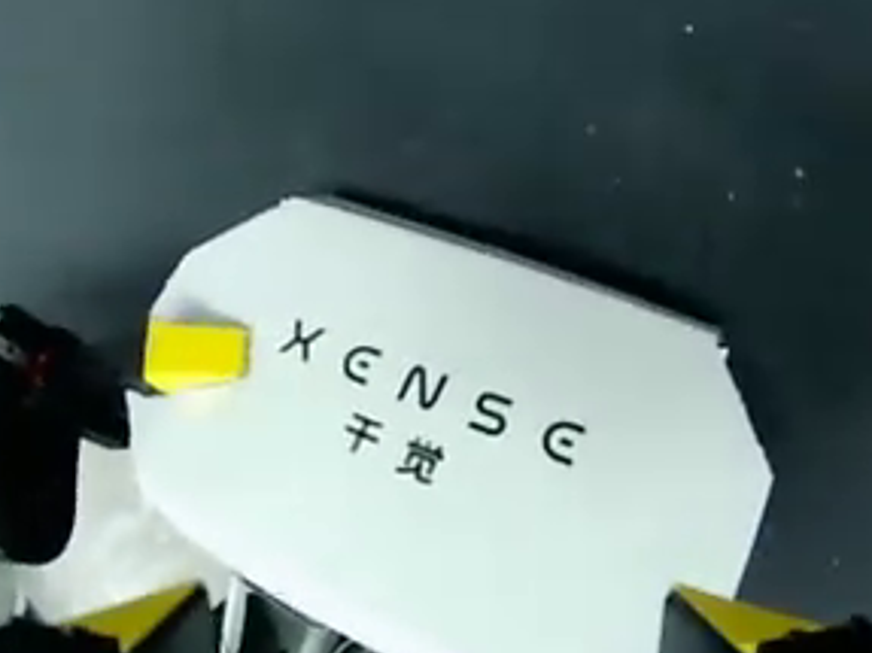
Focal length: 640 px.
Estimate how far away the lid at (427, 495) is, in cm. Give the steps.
Physical size ~ 16.1 cm
Edges: (369, 648), (517, 259)
Apparent size = sqrt((517 - 369)**2 + (648 - 259)**2) = 416 px
Depth = focal length * physical size / apparent size = 640 * 16.1 / 416 = 24.8 cm
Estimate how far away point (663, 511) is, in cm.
20.6
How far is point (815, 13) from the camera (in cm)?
20.0
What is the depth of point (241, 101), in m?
0.329
